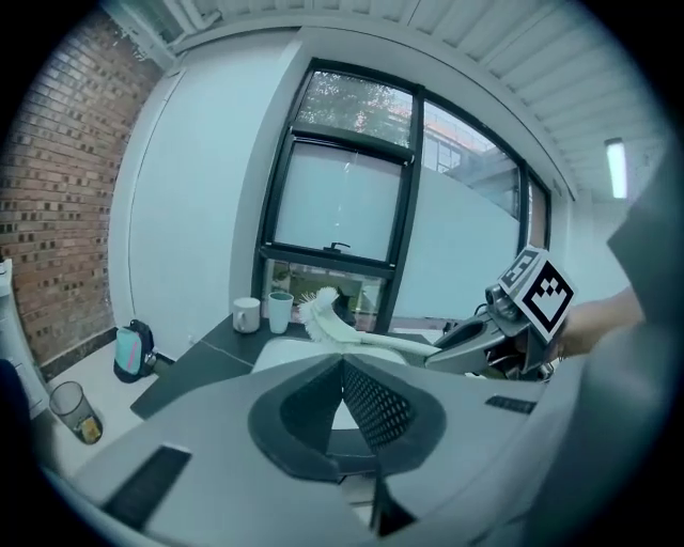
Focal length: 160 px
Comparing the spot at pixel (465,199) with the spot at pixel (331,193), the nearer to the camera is the spot at pixel (331,193).
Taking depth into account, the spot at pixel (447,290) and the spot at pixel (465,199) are 1.16 meters apart.
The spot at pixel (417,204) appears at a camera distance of 1.55 meters.
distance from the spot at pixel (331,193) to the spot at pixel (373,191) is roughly 0.40 meters
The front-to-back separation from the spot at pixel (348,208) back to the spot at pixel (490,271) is 0.41 meters.
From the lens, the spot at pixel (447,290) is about 1.77 meters away.
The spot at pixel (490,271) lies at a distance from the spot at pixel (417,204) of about 1.52 meters.
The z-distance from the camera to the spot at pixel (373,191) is 1.44 meters.
